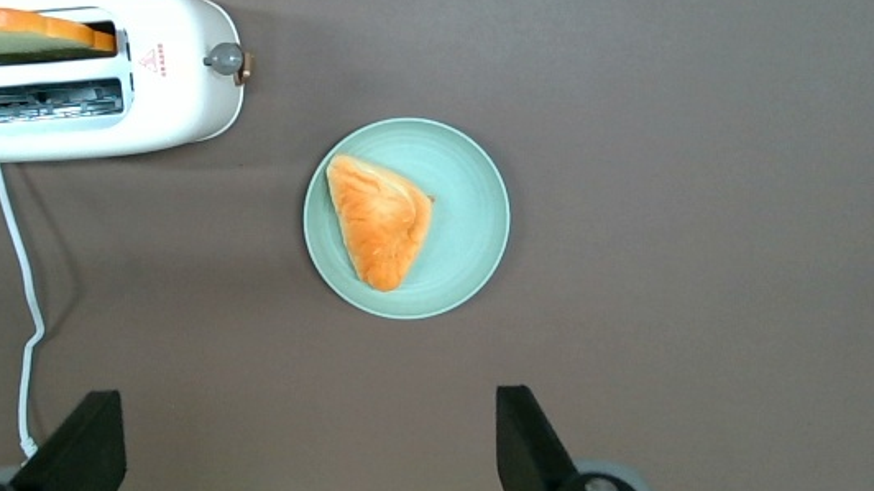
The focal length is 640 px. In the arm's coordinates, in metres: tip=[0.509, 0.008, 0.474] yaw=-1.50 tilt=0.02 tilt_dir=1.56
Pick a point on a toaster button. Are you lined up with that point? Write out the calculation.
Toaster button: at (222, 63)
Going straight down, the gripper lands at: (359, 157)
Offset right in the picture ≈ -0.098 m
Offset up in the picture ≈ 0.090 m
Picture right, in the arm's axes = (cos(yaw), sin(yaw)) = (cos(-1.50), sin(-1.50)) = (0.071, -0.997)
Picture up, in the arm's axes = (-sin(yaw), cos(yaw)) = (0.997, 0.071)
Move = offset right × picture right + offset up × picture up = -0.098 × (0.071, -0.997) + 0.090 × (0.997, 0.071) = (0.083, 0.104) m
New position = tip + move = (0.509, 0.008) + (0.083, 0.104) = (0.592, 0.112) m
Length of the move = √(0.083² + 0.104²) = 0.133 m
Lined up (within 0.02 m)? 0.133 ≥ 0.02, so no
